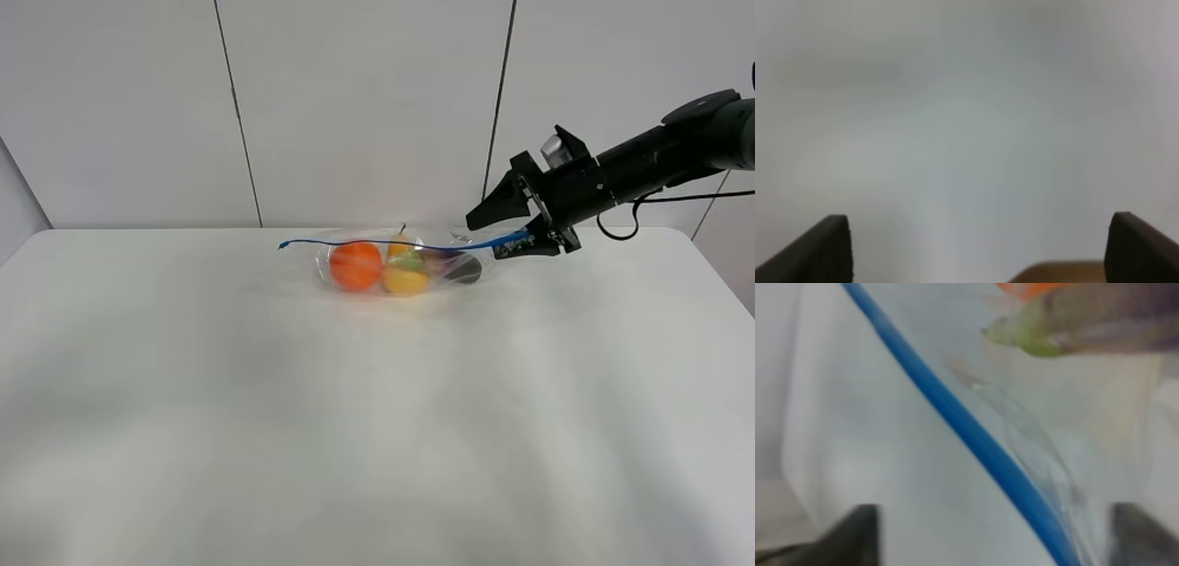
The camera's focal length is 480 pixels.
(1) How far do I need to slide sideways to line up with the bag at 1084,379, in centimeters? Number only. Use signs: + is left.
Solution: -6.8
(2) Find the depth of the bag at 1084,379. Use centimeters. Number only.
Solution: 32.5
